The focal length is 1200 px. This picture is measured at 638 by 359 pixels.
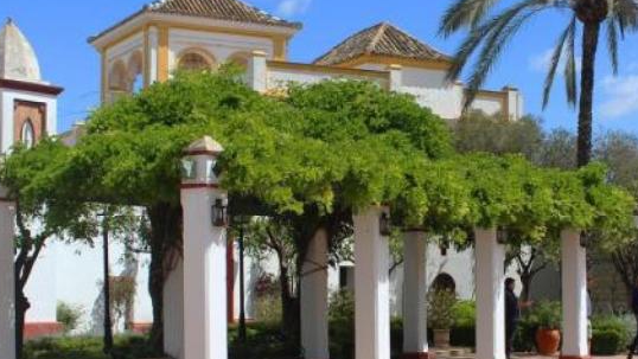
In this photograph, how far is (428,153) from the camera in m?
20.7

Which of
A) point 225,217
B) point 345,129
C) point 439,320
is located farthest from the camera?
point 439,320

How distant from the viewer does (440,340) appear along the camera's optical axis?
30.5 metres

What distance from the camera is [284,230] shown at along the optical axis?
2924 centimetres

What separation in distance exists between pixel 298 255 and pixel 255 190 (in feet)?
23.1

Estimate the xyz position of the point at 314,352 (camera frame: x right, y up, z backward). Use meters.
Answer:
(-0.08, -3.31, -22.87)

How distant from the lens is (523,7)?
81.4ft

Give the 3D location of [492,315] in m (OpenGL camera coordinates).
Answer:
(3.05, -2.40, -20.82)

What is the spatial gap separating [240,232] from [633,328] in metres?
11.5

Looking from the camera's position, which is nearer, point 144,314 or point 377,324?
point 377,324

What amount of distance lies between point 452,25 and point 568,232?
4.99m

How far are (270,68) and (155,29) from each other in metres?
7.59

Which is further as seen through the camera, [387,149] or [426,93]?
[426,93]

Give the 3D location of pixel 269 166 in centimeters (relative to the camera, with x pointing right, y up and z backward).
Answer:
(-63, 17, -1557)

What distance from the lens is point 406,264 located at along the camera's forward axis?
24.8 m

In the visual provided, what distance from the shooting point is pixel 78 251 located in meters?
33.9

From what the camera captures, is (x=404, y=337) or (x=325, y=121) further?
(x=404, y=337)

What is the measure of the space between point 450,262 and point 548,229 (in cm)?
1732

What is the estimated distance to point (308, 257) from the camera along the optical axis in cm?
2279

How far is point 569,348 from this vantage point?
77.3 ft

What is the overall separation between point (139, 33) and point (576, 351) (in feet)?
83.8

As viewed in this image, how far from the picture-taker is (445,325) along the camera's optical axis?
99.9 ft

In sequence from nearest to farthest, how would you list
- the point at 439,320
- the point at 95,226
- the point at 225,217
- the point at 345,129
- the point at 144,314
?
1. the point at 225,217
2. the point at 345,129
3. the point at 95,226
4. the point at 439,320
5. the point at 144,314
